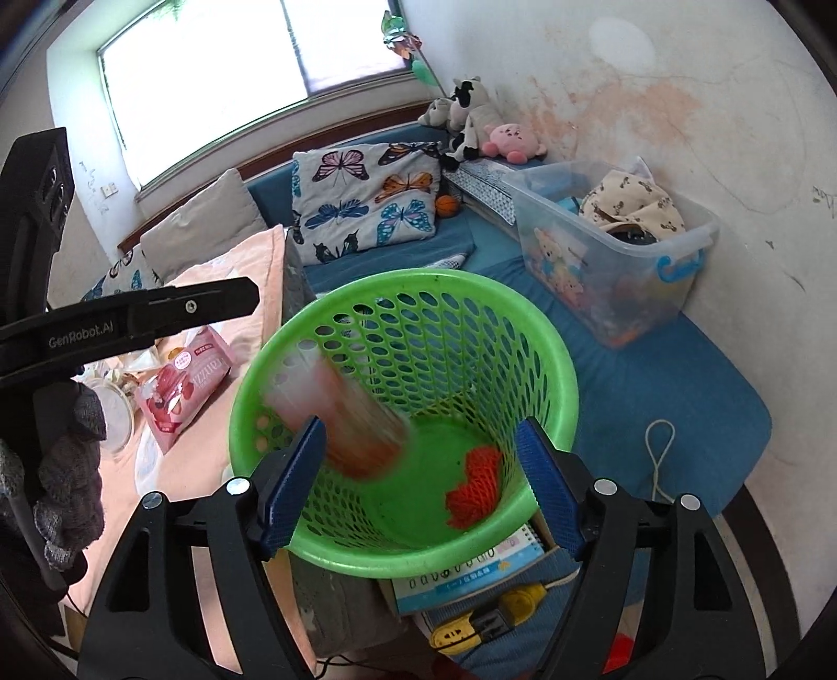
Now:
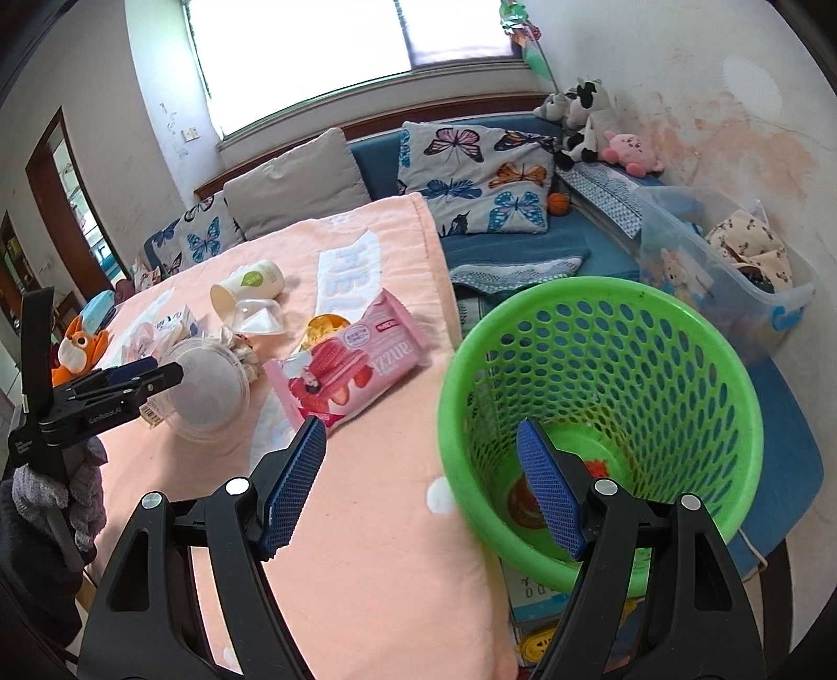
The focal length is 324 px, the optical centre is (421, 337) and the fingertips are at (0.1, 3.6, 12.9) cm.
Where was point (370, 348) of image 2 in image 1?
[191, 369]
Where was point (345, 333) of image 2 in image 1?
[175, 360]
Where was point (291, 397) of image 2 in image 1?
[149, 413]
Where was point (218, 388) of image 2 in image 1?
[114, 417]
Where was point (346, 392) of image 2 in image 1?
[179, 404]
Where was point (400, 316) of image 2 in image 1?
[216, 340]
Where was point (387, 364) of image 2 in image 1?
[203, 379]
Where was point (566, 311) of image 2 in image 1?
[367, 310]
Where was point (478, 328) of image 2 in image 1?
[272, 339]
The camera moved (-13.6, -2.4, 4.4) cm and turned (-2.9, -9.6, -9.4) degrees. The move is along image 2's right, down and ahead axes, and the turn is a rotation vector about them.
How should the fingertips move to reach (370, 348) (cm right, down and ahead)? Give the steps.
Match in image 1: (191, 369)
Lens distortion: too large to triangulate
Depth ≈ 23.6 cm
Right of the camera = (x - centre x) · depth / focal length = (370 - 421) · 23.6 / 324 = -3.7 cm
Down from the camera = (y - centre y) · depth / focal length = (348 - 337) · 23.6 / 324 = 0.8 cm
From the fingertips = (right, down, depth) - fingertips = (-3.7, 0.8, 23.6) - (0.1, 3.6, 12.9) = (-3.8, -2.8, 10.7) cm
If I closed now, would that point be between the fingertips? no
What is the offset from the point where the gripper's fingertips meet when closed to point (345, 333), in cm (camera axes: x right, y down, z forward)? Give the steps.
Match in image 1: (175, 360)
Lens distortion: too large to triangulate
Depth ≈ 23.6 cm
Right of the camera ≈ -5.7 cm
Down from the camera ≈ -0.2 cm
From the fingertips = (right, down, depth) - fingertips = (-5.7, -0.2, 23.6) - (0.1, 3.6, 12.9) = (-5.8, -3.8, 10.7) cm
If I closed now, would that point be between the fingertips? no
